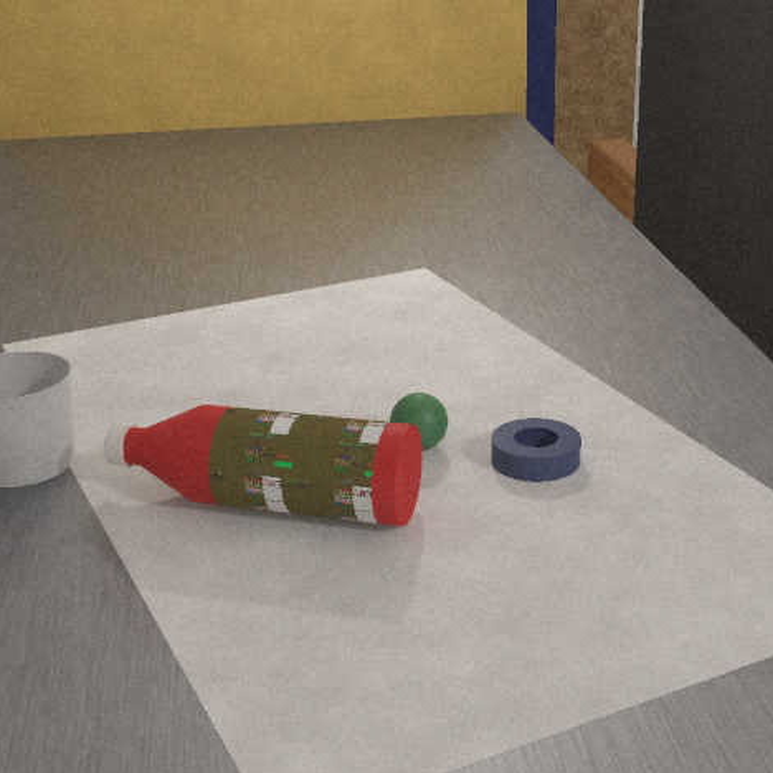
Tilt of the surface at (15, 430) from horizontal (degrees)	85
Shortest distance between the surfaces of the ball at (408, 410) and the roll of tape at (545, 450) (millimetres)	34
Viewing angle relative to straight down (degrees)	66
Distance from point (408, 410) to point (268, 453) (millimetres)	133
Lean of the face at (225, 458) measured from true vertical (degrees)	26
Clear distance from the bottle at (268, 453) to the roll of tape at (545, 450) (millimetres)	64
